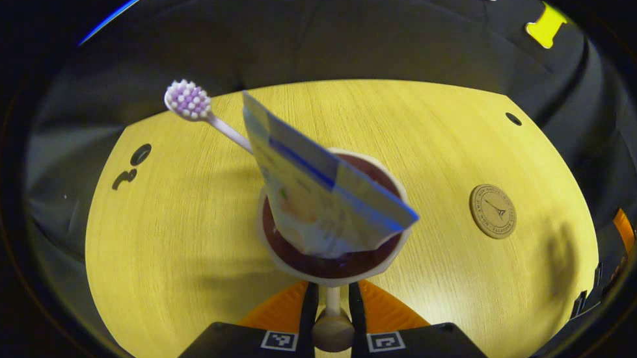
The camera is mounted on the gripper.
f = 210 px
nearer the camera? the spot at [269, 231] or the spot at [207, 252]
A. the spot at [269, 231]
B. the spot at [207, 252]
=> A.
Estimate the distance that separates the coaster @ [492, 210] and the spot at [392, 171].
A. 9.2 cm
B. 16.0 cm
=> B.
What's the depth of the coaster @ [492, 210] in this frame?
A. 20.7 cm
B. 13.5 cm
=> A.
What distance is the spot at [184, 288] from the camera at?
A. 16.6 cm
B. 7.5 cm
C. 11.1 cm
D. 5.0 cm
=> A.
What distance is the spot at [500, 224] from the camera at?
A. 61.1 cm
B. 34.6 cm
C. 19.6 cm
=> C.
